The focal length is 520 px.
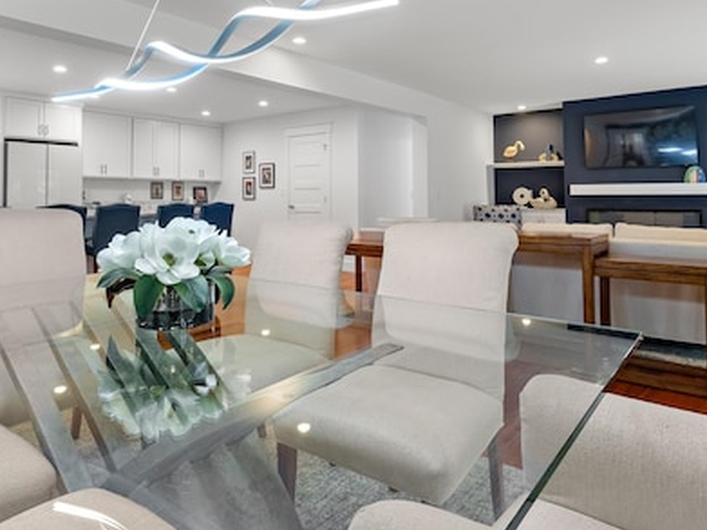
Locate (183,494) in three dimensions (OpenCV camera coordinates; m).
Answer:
(-0.31, 0.42, 0.93)

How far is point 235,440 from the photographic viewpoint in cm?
114

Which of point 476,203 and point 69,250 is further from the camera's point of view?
point 476,203

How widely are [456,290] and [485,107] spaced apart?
6317 millimetres

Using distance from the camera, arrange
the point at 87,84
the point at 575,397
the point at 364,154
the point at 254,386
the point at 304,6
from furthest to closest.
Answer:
the point at 364,154 > the point at 87,84 > the point at 304,6 > the point at 254,386 > the point at 575,397

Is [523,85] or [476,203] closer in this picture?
[523,85]

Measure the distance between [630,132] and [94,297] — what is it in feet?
22.1

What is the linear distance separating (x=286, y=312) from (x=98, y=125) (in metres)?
6.02

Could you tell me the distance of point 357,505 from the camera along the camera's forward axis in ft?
4.10

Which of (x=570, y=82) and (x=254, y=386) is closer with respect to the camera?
(x=254, y=386)

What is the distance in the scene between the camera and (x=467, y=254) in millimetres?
1846

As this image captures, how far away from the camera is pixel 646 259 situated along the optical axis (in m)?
3.04

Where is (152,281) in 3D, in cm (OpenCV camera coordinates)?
(-53, 4, 134)

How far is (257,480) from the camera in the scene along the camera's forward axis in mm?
1056

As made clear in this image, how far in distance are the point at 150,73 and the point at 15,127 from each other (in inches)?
82.3

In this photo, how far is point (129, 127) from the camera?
23.1 ft

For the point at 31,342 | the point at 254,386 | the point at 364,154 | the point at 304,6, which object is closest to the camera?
the point at 254,386

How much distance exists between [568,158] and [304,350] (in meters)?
6.72

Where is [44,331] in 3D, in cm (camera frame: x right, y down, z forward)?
(-104, 22, 168)

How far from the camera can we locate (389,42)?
4.38 meters

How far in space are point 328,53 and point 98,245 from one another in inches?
103

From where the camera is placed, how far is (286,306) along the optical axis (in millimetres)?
2105

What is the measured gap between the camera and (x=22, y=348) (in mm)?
1546
